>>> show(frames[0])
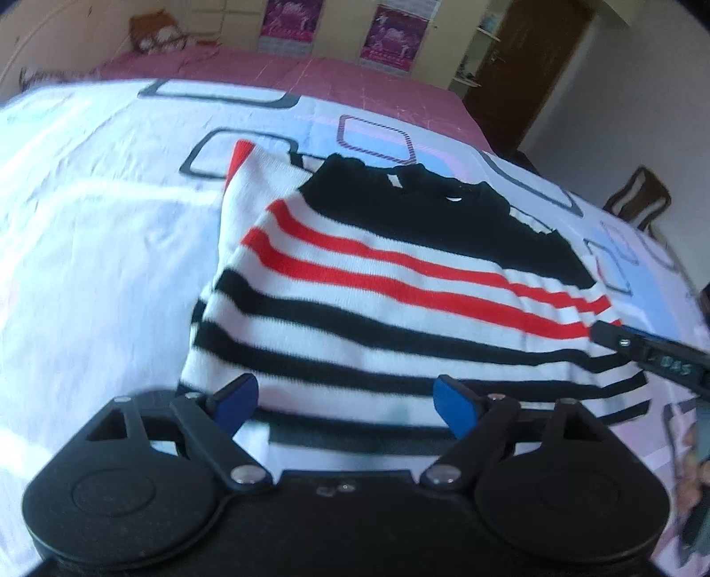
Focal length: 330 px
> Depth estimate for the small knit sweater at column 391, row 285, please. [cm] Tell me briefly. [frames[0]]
21.3 cm.
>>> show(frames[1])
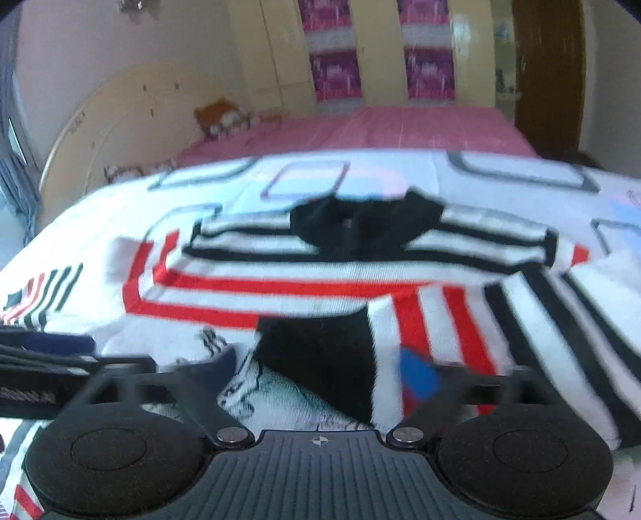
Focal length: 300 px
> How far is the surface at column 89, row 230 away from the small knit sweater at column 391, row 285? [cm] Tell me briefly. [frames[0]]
roughly 22.4 cm
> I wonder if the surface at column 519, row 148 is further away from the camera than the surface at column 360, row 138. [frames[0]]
Yes
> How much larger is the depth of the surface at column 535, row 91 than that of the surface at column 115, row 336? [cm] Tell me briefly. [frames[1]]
Roughly 154.8 cm.
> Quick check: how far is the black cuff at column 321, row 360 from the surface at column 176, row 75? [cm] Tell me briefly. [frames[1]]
Just about 186.6 cm.
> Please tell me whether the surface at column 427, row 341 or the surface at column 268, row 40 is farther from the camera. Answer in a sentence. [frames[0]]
That would be the surface at column 268, row 40.
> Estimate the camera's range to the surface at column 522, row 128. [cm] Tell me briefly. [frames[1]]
Roughly 203.1 cm.
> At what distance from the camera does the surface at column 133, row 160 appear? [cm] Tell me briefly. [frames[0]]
Close to 24.1 cm.
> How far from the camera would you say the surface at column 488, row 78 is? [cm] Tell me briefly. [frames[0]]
222.2 cm.
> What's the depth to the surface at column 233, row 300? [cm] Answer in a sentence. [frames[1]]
I'd say 22.1 cm.
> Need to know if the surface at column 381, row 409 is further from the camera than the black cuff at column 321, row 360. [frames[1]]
No
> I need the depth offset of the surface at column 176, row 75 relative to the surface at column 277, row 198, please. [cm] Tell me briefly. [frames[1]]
Around 94.7 cm, I think.
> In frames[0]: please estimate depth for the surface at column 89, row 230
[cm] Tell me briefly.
Looks like 18.5 cm.
